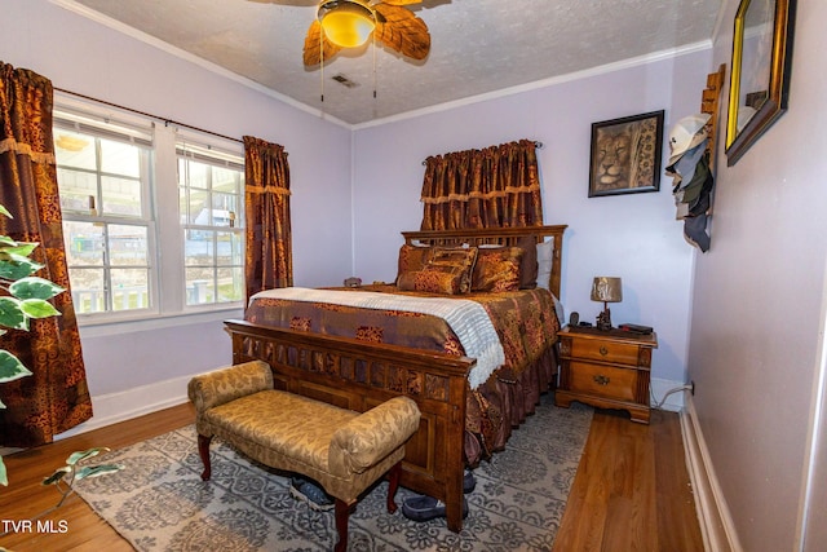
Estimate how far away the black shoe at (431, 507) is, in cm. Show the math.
Opposite edges: (400, 508), (468, 508)
Actual size across the view ≈ 30.4 cm
Size in the image = 468 − 400 = 68 px
Focal length ≈ 370 px
Distance = focal length × actual size / size in the image = 370 × 30.4 / 68 = 165.4 cm
